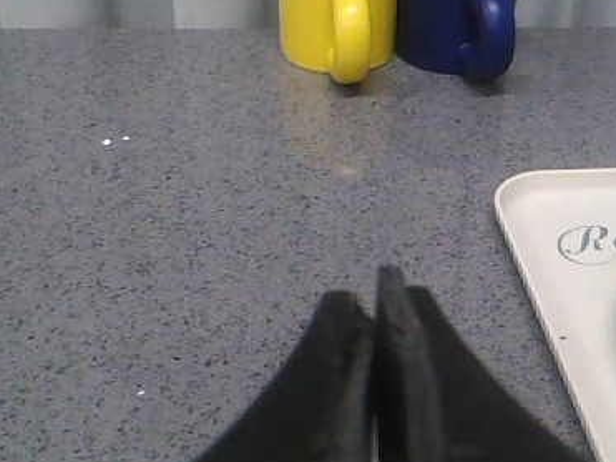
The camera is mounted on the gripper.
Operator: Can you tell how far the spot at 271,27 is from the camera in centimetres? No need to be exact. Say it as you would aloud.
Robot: sixty-six centimetres
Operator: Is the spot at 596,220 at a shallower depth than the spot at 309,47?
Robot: yes
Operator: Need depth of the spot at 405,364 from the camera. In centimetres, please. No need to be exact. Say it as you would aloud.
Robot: ten centimetres
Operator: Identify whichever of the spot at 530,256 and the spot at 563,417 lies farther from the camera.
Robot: the spot at 530,256
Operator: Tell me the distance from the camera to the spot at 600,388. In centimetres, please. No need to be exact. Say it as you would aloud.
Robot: thirty-three centimetres
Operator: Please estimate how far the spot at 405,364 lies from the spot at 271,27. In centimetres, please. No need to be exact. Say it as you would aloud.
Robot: fifty-nine centimetres
